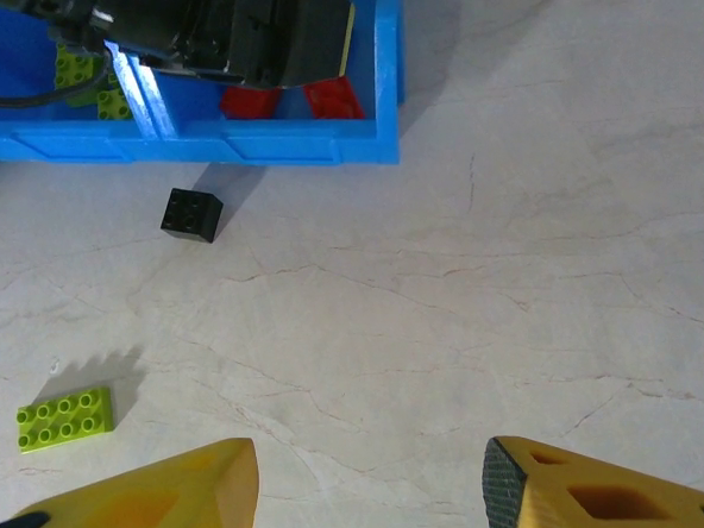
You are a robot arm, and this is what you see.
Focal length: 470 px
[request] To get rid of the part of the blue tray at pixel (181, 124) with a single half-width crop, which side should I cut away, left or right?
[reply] left
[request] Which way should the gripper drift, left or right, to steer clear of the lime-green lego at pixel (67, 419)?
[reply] right
